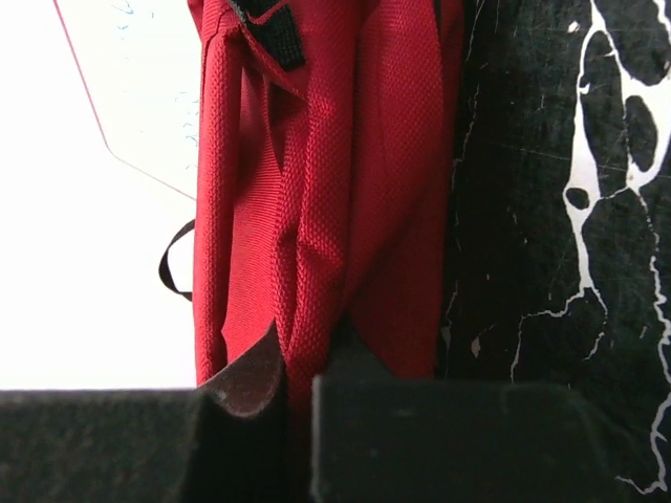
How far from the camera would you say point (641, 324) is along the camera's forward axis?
0.290 feet

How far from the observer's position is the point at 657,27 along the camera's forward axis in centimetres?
8.1

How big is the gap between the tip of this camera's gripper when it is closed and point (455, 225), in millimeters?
56

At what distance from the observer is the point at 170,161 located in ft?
2.343

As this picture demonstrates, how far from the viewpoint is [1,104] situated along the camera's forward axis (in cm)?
71.7

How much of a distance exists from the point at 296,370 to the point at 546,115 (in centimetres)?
8.4

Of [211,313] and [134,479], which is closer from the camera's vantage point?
[134,479]

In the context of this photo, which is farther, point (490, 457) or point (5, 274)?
point (5, 274)

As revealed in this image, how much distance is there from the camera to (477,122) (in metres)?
0.138

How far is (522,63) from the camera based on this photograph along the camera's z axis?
117 millimetres

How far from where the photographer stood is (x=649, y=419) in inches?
3.46

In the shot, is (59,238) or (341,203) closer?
(341,203)

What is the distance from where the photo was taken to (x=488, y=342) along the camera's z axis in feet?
0.468

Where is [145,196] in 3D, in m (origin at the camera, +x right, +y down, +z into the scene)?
(-0.339, -0.098, 0.812)

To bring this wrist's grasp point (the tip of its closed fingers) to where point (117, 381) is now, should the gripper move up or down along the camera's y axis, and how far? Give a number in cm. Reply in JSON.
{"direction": "down", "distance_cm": 24.9}

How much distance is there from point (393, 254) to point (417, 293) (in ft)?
0.053

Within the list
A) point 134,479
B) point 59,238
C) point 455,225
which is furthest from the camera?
point 59,238

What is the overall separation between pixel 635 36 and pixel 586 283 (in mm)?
51

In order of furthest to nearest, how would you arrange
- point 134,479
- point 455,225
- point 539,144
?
point 455,225 > point 539,144 > point 134,479

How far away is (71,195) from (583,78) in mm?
857

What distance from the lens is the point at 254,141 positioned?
0.122 meters

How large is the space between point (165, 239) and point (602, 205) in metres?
0.837

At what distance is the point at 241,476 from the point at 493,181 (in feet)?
0.362

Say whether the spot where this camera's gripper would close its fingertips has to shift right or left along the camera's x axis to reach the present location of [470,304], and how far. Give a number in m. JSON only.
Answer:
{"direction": "right", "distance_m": 0.052}

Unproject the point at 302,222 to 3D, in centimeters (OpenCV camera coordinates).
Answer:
(-0.7, -0.6, 9.8)

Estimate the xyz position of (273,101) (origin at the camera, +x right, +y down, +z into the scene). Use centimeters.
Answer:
(-1.5, -3.6, 10.8)

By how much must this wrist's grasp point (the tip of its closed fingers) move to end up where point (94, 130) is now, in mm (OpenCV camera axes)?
(-396, -221, 611)
